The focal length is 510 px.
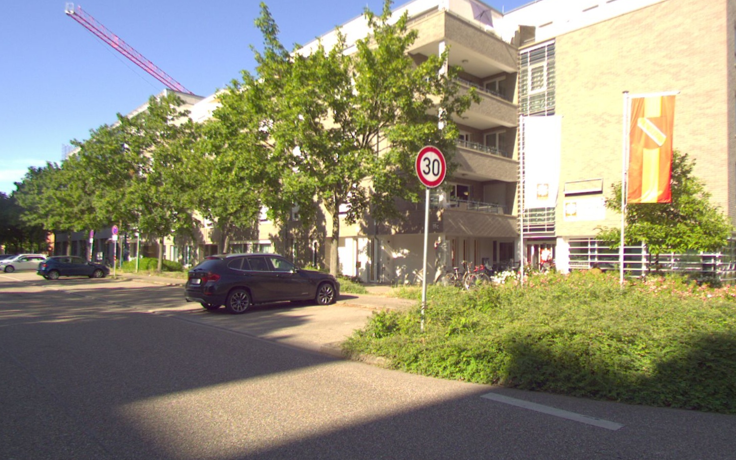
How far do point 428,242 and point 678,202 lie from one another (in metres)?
12.6

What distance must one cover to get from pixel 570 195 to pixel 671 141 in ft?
33.5

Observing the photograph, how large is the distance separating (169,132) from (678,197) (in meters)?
29.0

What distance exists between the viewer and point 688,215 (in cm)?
1498

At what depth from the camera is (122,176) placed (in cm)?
3311

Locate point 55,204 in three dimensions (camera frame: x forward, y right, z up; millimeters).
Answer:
(46212, -27846, 2217)

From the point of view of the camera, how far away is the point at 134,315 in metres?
13.6

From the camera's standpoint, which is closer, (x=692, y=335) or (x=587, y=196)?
(x=692, y=335)

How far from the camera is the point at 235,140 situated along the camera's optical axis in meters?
17.9

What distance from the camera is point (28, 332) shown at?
10.2 m

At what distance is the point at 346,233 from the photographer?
90.1ft

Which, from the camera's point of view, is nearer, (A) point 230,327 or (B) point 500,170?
(A) point 230,327

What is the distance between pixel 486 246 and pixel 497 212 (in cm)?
264

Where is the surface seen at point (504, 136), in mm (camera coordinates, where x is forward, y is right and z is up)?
(27190, 7405, 4889)

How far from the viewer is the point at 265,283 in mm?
13574

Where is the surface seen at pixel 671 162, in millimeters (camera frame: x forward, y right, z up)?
(13953, 8530, 1856)

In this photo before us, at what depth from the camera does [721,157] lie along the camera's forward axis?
19454 millimetres

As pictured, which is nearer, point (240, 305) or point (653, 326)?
point (653, 326)

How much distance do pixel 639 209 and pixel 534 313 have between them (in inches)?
415

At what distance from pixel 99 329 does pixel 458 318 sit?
7500mm

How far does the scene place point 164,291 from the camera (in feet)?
72.3

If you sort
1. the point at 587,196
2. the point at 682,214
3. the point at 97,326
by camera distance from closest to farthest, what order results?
the point at 97,326, the point at 682,214, the point at 587,196

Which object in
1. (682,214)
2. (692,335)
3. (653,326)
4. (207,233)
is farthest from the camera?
(207,233)
